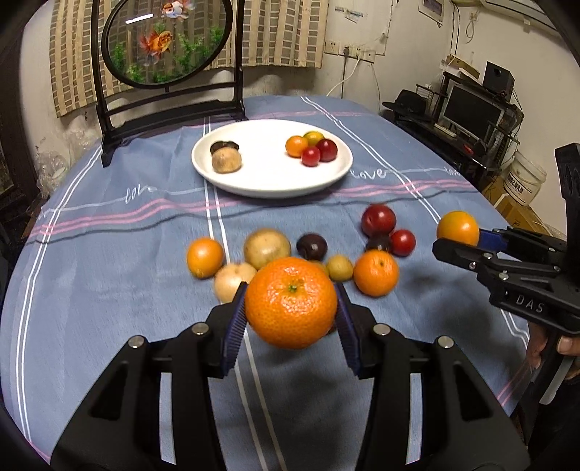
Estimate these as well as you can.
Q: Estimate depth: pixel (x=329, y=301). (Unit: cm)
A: Looks like 9.6 cm.
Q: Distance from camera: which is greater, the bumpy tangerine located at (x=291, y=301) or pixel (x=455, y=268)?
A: Pixel (x=455, y=268) is the more distant one.
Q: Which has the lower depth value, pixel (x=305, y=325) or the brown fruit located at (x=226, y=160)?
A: Pretty sure it's pixel (x=305, y=325).
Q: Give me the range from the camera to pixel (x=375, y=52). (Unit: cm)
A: The camera is 95.8 cm from pixel (x=375, y=52).
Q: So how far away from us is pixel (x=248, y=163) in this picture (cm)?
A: Roughly 34.2 cm.
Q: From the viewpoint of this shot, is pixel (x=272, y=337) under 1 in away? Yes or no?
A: No
